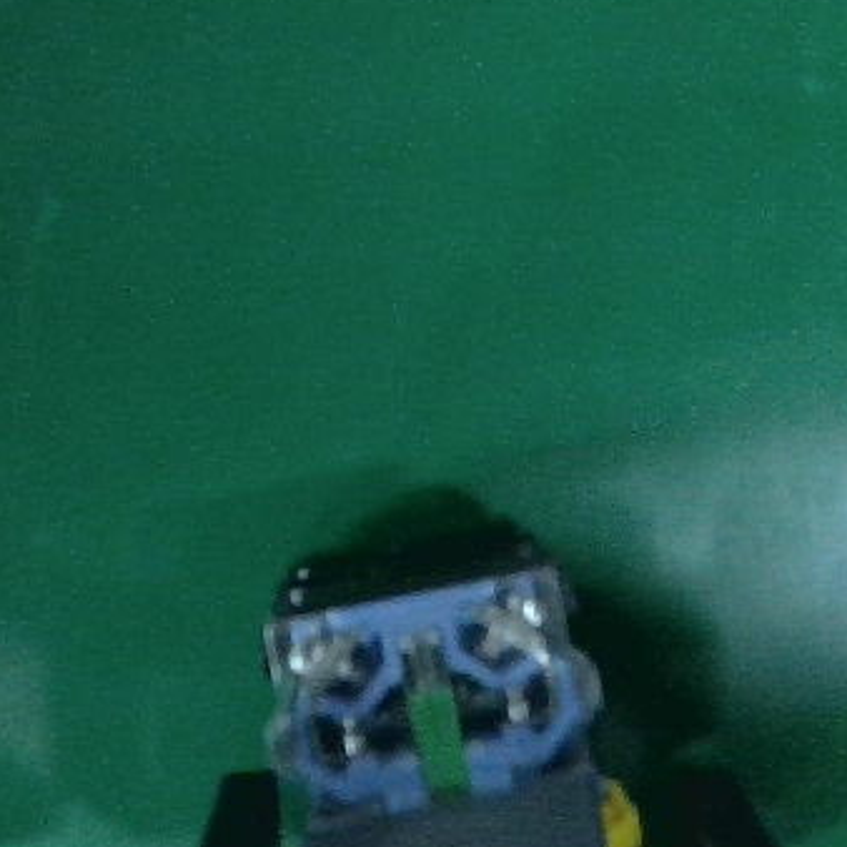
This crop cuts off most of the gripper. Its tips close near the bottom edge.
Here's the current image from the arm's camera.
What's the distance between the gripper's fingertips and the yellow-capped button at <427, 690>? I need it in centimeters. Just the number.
4.1

